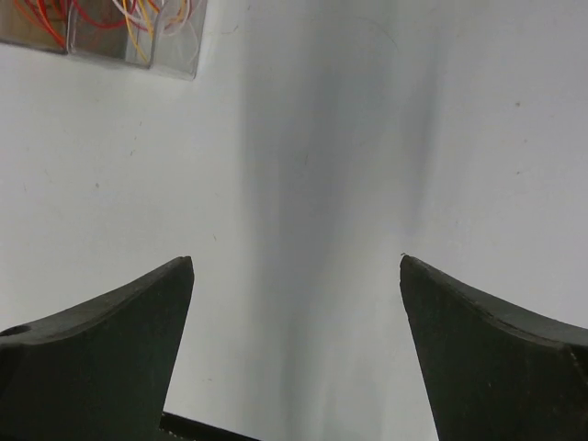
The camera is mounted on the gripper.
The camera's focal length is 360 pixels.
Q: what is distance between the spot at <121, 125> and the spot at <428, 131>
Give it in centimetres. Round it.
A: 29
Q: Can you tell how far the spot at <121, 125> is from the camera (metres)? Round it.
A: 0.36
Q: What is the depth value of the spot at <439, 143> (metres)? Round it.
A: 0.28
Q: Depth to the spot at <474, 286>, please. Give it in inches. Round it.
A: 11
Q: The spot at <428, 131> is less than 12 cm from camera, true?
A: no
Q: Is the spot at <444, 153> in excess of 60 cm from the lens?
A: no
